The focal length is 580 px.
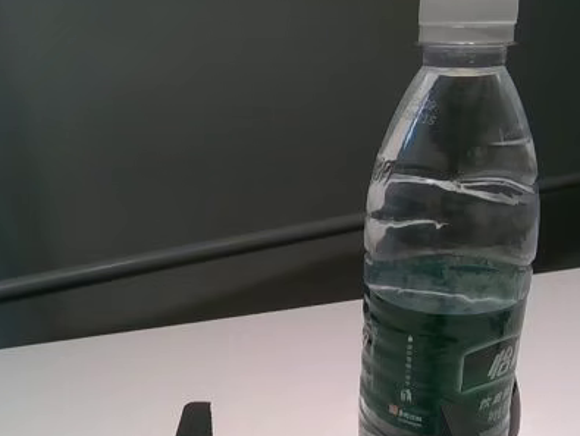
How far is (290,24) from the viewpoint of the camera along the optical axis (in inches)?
34.12

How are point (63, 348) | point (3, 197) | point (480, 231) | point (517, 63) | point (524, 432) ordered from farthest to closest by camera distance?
1. point (517, 63)
2. point (3, 197)
3. point (63, 348)
4. point (524, 432)
5. point (480, 231)

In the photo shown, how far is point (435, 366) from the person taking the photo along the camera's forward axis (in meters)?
0.204

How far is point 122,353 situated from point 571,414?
0.974 ft

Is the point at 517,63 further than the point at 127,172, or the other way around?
the point at 517,63

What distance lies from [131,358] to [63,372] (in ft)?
0.148

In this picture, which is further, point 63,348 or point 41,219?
point 41,219

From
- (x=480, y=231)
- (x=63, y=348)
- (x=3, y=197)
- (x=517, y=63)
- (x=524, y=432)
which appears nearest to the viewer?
(x=480, y=231)

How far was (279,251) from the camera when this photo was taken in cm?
97.1

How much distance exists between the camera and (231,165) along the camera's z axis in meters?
0.897

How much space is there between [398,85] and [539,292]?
0.552 meters

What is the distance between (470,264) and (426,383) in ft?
0.161

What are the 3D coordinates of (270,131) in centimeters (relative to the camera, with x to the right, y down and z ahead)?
(-2.9, -13.2, 90.4)

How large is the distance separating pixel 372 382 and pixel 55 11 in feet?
2.303

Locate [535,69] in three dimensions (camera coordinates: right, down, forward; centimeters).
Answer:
(44.4, -26.7, 105.7)

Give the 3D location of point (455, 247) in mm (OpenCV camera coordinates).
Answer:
(56, 10, 192)

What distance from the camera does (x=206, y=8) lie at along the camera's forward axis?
2.677ft

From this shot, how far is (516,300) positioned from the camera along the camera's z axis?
202 mm

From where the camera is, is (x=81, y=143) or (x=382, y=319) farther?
(x=81, y=143)

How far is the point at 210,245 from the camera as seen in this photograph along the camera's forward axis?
0.715 metres

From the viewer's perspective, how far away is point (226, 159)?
2.930 ft

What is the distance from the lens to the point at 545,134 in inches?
43.76
